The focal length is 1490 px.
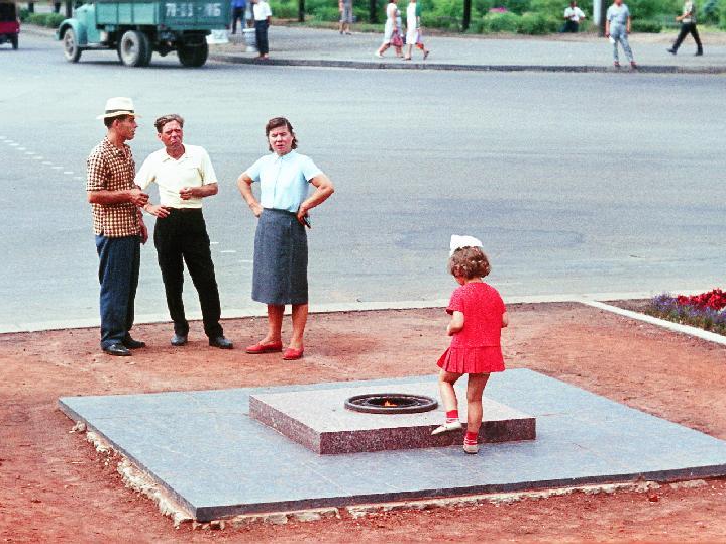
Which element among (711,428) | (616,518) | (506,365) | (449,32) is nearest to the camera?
(616,518)

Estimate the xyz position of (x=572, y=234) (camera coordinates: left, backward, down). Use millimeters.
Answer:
(-2249, -16044, -402)

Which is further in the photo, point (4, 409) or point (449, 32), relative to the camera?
point (449, 32)

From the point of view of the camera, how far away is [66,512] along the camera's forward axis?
7.18 meters

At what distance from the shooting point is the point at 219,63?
42.5 metres

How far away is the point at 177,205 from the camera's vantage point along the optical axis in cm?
1097

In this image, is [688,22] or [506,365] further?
[688,22]

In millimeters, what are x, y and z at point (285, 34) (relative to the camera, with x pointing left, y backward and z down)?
(2853, -54641, -8705)

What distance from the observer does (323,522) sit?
6.98 m

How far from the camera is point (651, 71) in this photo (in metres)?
39.5

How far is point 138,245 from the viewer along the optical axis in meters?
11.0

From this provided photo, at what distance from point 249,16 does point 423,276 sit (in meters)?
30.7

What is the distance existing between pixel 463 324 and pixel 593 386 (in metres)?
2.47

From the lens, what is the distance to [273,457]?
7.83 metres

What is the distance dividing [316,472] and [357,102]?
22.7 metres

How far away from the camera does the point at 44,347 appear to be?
35.7ft

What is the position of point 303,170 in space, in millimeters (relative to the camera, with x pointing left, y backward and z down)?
(420, -10490, -718)

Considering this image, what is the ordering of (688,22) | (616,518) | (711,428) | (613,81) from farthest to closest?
1. (688,22)
2. (613,81)
3. (711,428)
4. (616,518)

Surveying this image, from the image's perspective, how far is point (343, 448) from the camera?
25.9 feet

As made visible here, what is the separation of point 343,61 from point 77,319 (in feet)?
95.5

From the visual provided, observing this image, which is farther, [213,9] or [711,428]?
[213,9]

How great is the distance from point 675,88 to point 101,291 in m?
25.4

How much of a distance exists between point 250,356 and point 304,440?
278 cm
